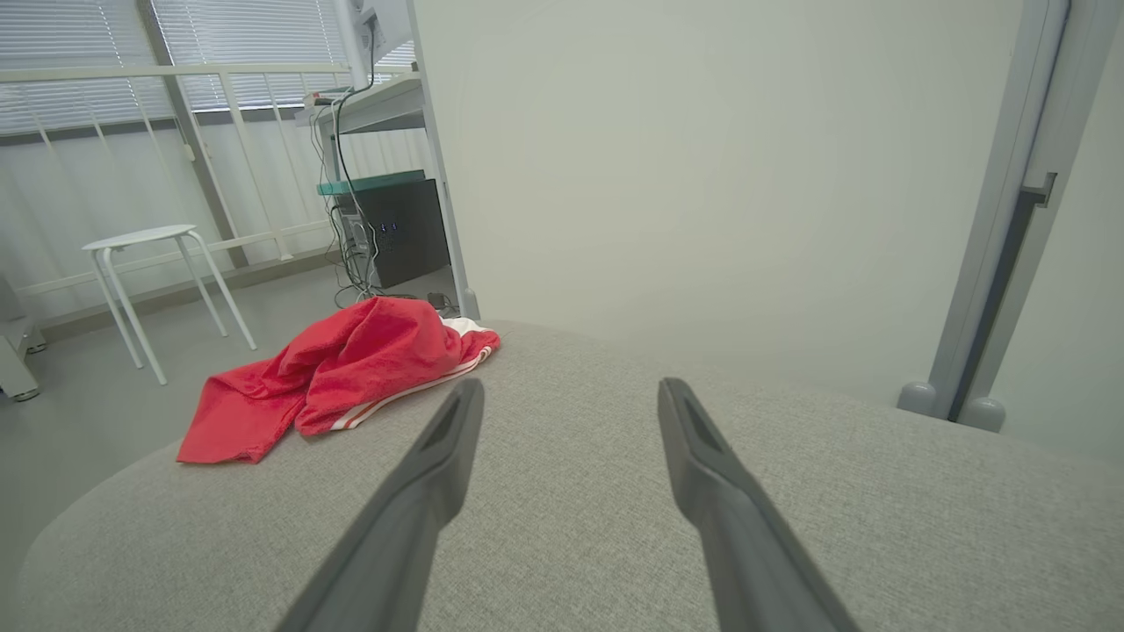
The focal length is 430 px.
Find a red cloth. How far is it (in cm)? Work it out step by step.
Location: (380, 349)
Edges: (304, 330), (352, 427)
Size in pixels = sqrt((352 - 304)^2 + (427 - 330)^2) = 108 px
Actual size: about 9.2 cm
Depth = focal length * actual size / size in pixels = 430 * 9.2 / 108 = 36.6 cm
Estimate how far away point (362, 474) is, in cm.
29.2
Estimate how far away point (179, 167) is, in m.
1.877
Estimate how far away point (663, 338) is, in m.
0.795
